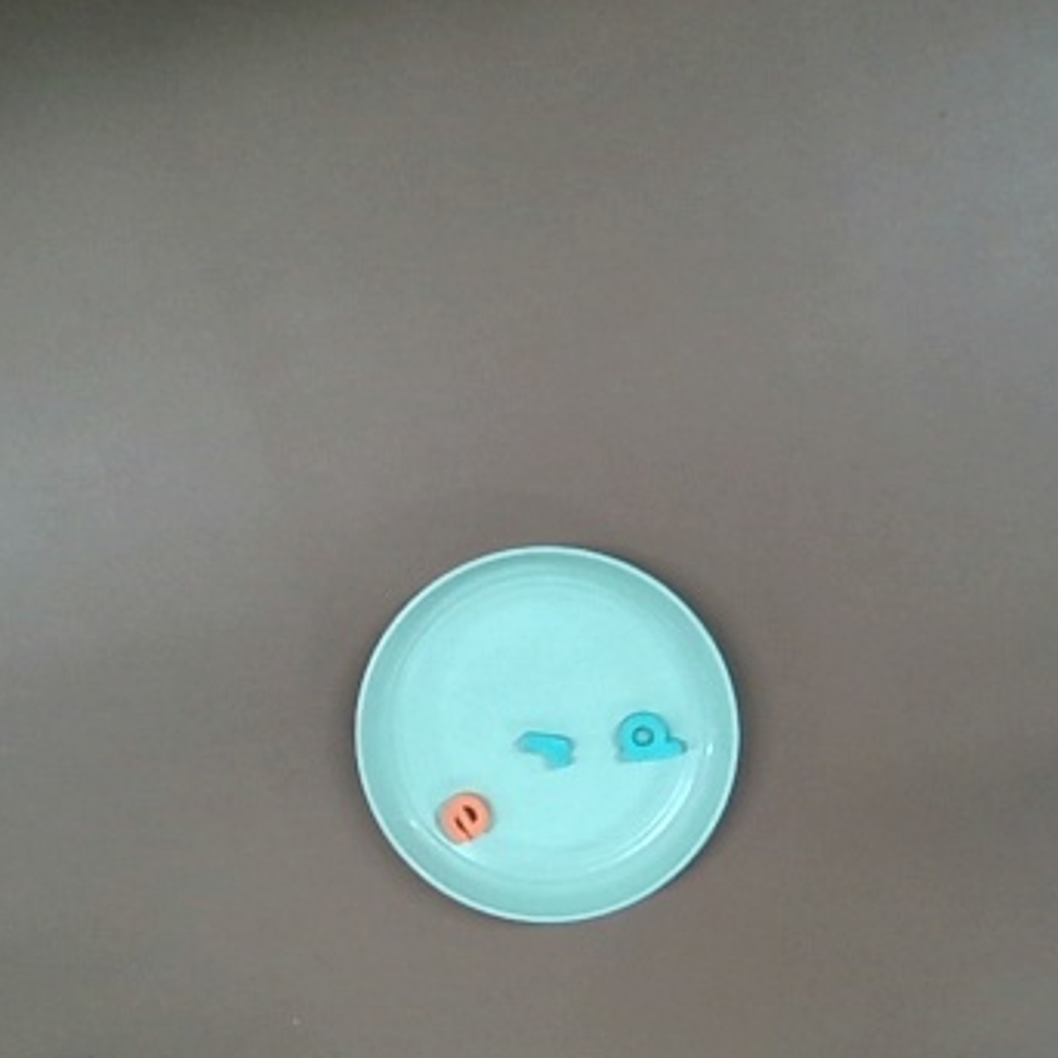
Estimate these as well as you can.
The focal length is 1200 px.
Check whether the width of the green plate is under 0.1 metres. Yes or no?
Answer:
no
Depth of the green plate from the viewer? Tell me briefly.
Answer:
Close to 0.649 metres.
